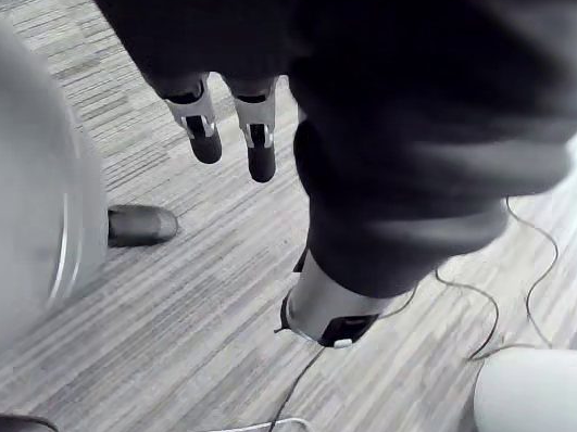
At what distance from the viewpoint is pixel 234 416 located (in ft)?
2.07

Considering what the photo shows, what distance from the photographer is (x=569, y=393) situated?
71.5 cm

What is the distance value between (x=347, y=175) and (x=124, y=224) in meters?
0.53

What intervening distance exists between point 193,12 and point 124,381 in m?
0.63

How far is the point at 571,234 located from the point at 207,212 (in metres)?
1.38

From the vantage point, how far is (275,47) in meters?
0.09

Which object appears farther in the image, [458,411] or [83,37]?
[458,411]

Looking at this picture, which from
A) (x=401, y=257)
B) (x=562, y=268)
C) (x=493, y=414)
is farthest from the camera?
(x=562, y=268)

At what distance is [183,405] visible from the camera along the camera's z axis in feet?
1.95

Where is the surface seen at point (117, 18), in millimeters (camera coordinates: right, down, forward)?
(-41, -48, 83)

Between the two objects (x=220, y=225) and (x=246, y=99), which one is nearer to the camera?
(x=246, y=99)

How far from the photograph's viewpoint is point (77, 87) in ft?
1.84

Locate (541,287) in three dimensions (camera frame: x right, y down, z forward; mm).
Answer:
(890, 250, 1119)

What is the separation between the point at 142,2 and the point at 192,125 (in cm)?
8.6

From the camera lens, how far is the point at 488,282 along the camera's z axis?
98.0 centimetres

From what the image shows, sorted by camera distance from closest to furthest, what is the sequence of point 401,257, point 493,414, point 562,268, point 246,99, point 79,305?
point 401,257 < point 246,99 < point 79,305 < point 493,414 < point 562,268

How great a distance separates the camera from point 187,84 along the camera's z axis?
11.6cm

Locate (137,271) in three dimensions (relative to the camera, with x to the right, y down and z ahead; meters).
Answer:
(-0.261, 0.098, 0.580)

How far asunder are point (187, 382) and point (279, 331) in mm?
194

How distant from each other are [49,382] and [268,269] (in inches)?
15.55

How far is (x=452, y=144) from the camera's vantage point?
0.202ft

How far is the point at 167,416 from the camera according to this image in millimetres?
582

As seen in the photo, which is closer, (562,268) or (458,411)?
(458,411)
